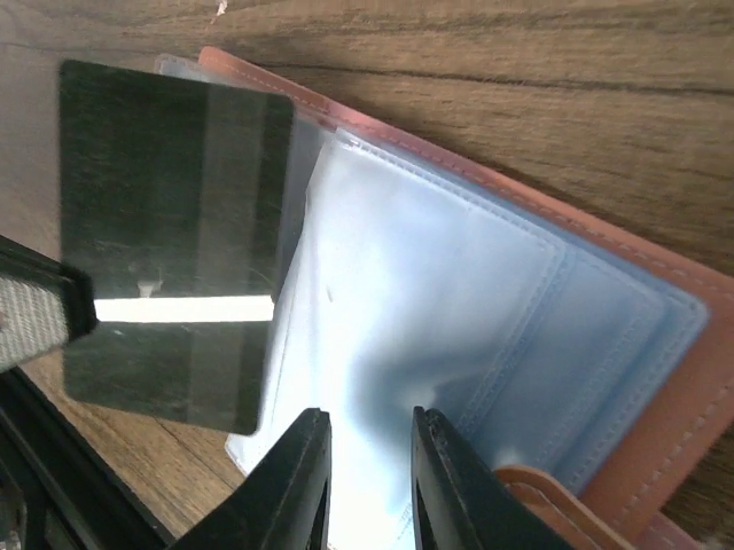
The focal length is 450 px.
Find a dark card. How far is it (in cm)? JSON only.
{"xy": [174, 160], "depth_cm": 9.7}
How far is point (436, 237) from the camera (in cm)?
8.8
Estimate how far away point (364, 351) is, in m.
0.100
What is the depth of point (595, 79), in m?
0.082
